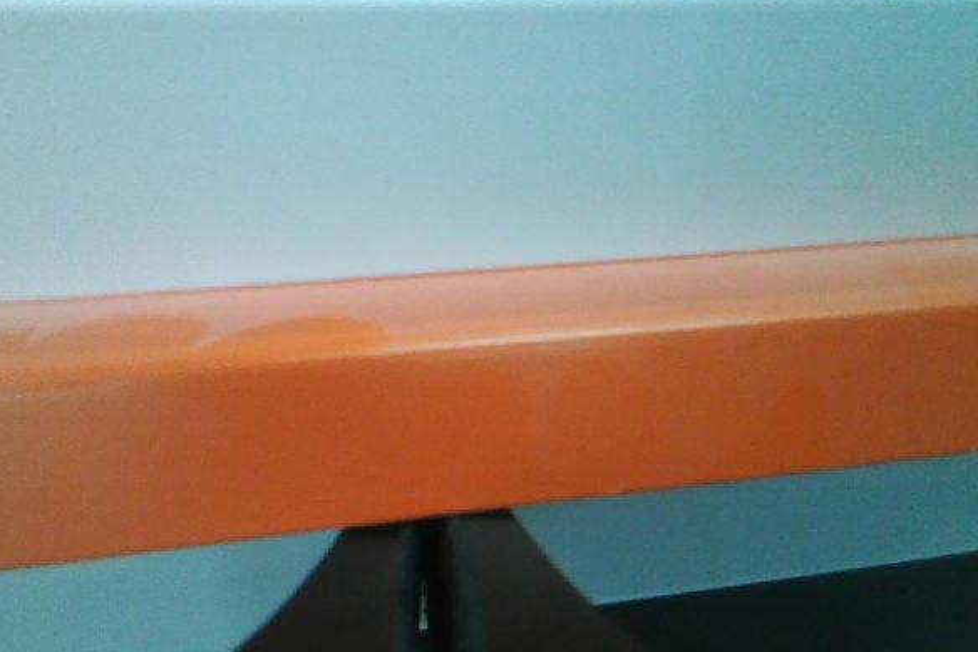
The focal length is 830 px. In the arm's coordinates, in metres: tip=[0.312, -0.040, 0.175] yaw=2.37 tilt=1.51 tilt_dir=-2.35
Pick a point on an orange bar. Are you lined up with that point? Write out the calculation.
Orange bar: pixel (442, 429)
Going straight down, the gripper lands at: (425, 504)
Offset right in the image ≈ 0.000 m
Offset up in the image ≈ -0.022 m (as if seen from straight overhead; perspective puts the point's pixel above the landing spot)
Image right, in the arm's axes = (cos(yaw), sin(yaw)) = (cos(2.37), sin(2.37)) = (-0.717, 0.697)
Image up, in the arm's axes = (-sin(yaw), cos(yaw)) = (-0.697, -0.717)
Move = offset right × image right + offset up × image up = 0.000 × (-0.717, 0.697) + (-0.022) × (-0.697, -0.717) = (0.015, 0.016) m
Target = tip + move = (0.312, -0.040) + (0.015, 0.016) = (0.327, -0.024) m
Distance to move = √(0.015² + 0.016²) = 0.022 m
Lined up (within 0.02 m)? 0.022 ≥ 0.02, so no
